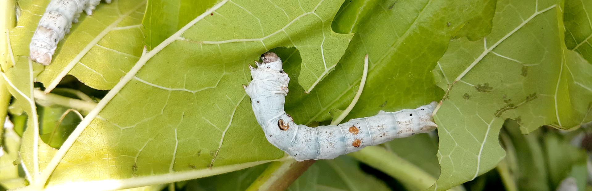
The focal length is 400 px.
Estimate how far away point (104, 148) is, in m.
0.107
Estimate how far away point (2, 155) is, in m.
0.132
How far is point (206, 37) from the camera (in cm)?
10.1
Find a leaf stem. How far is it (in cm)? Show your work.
Location: (355, 97)
Edge pixels: (337, 124), (367, 54)
Apparent span = √((367 - 337)² + (124 - 54)²) = 76 px
Actual span ≈ 2.2 cm
Distance from the camera = focal length · actual span / apparent span = 400 · 2.2 / 76 = 11.6 cm
